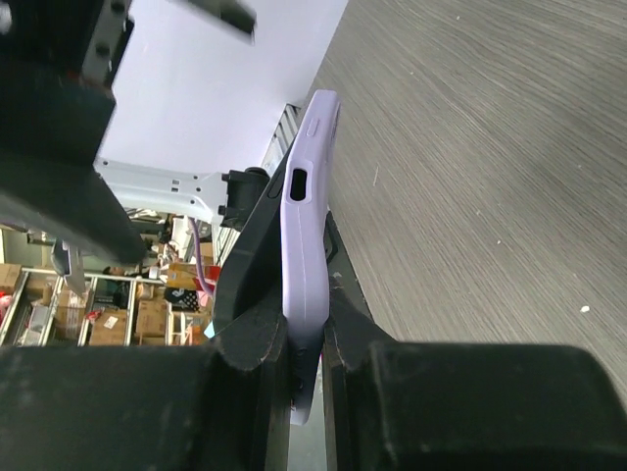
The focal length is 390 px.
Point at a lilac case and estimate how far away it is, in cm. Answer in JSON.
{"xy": [308, 172], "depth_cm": 13.3}
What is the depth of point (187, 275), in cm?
99.5
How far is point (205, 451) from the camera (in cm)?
3.8
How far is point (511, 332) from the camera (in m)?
0.285
